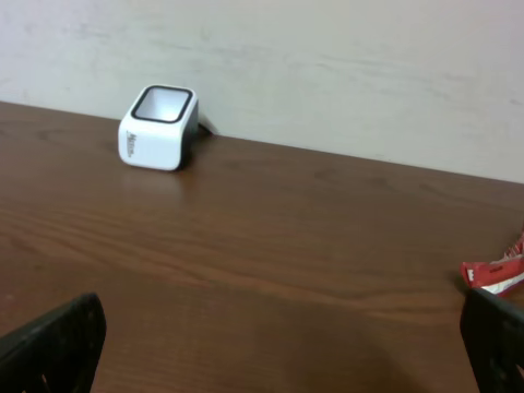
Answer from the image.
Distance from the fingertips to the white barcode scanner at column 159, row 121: forty-three centimetres.
